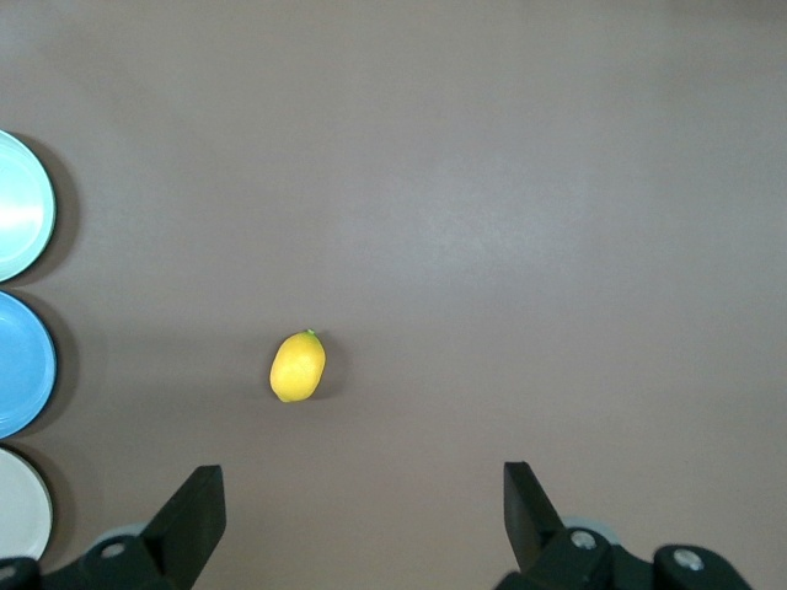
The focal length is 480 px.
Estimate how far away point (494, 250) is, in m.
0.617
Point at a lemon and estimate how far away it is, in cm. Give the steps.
Location: (299, 363)
Opposite edges: (286, 401), (310, 330)
Size in pixels = √((310 - 286)² + (401 - 330)²) = 75 px
Physical size ≈ 9.0 cm
Distance = focal length · physical size / size in pixels = 480 · 9.0 / 75 = 57.6 cm
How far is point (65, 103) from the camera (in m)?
0.599
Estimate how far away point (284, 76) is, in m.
0.601
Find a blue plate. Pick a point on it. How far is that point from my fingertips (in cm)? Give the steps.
Where the fingertips would meet: at (365, 470), depth ≈ 16.4 cm
Blue plate: at (28, 365), depth ≈ 60.2 cm
Forward = object depth - fingertip depth = 60.2 - 16.4 = 43.8 cm
Right of the fingertips ≈ -45.9 cm
Down from the fingertips ≈ 2.8 cm
Total distance = √(forward² + right² + down²) = √(43.8² + (-45.9)² + 2.8²) = 63.5 cm
